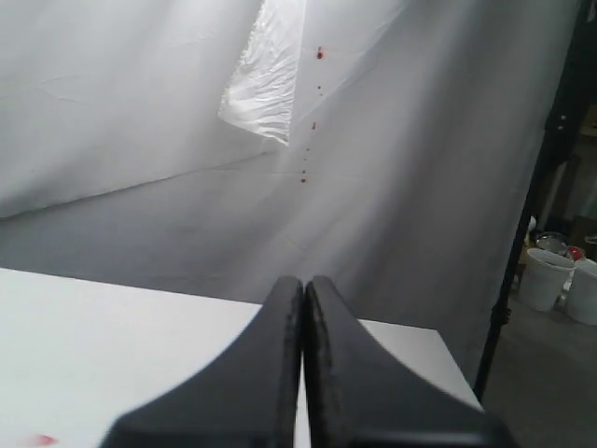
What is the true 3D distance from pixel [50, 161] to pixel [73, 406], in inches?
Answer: about 22.3 inches
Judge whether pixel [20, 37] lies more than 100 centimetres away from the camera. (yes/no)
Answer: no
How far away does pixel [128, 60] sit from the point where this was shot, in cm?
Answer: about 84.0 centimetres
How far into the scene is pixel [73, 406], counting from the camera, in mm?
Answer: about 462 millimetres
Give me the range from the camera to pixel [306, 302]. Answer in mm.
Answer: about 101 millimetres
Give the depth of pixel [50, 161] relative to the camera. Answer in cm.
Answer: about 88.4 centimetres
